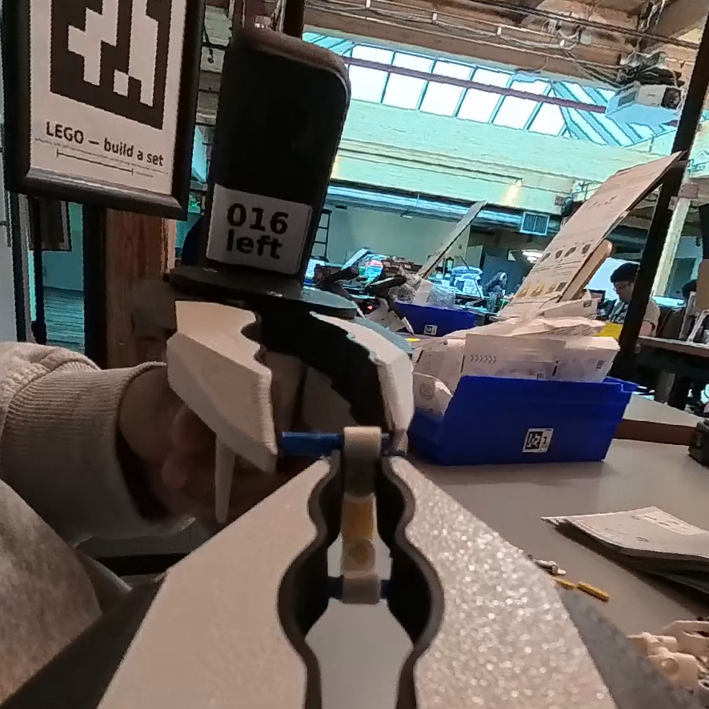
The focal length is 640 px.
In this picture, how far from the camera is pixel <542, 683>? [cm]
7.1
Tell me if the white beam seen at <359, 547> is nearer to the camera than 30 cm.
Yes.
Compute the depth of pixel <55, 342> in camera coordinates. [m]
4.103
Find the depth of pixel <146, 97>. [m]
0.766
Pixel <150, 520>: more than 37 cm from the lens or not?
No.
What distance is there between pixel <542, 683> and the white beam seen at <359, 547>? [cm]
6.9
